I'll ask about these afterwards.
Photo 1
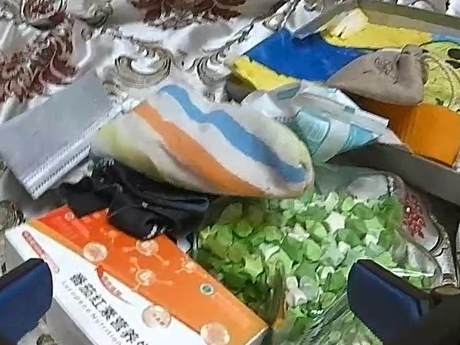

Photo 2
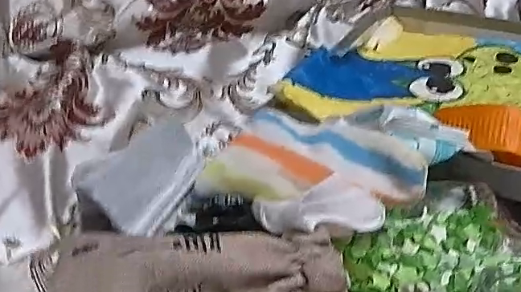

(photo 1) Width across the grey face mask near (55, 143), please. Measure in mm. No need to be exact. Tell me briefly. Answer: About 46 mm across.
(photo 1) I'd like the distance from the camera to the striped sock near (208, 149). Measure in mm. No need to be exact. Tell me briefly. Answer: Estimated at 242 mm.
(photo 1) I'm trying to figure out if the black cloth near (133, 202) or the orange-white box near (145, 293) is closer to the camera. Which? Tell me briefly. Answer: The orange-white box, by the look of it.
